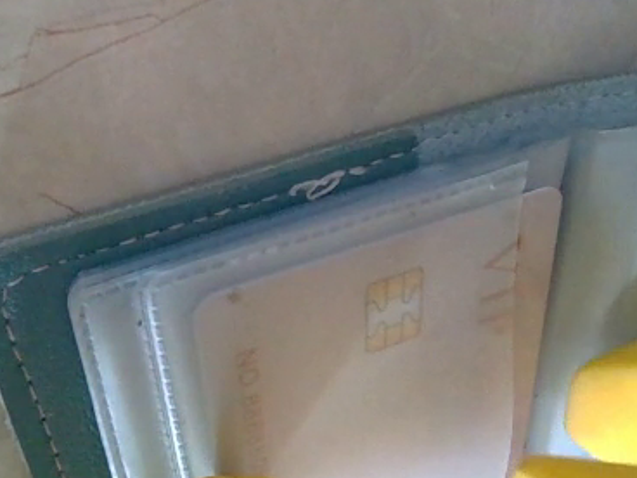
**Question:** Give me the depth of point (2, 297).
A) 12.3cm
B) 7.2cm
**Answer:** B

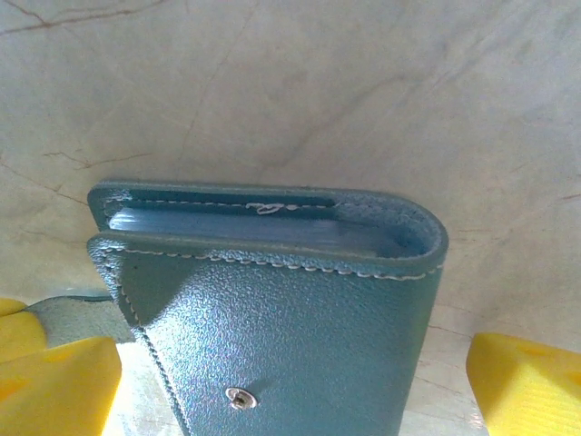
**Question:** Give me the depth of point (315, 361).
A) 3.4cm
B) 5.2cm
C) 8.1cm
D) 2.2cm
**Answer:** C

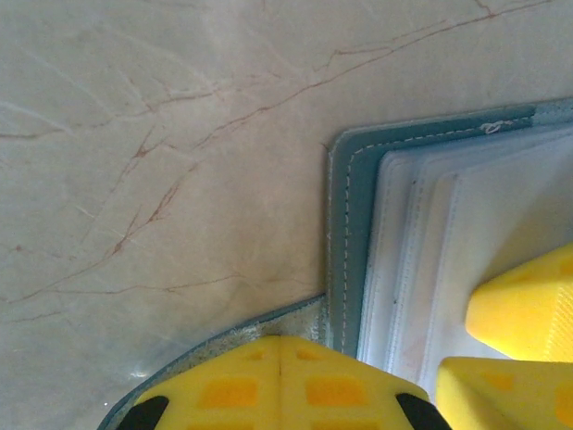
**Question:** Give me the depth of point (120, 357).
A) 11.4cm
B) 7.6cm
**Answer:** B

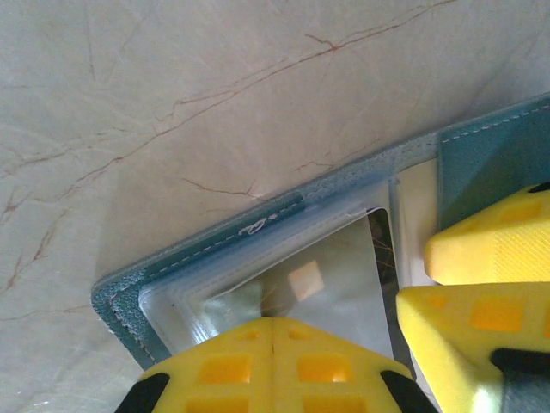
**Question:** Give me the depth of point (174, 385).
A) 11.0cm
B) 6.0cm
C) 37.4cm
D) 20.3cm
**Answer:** B

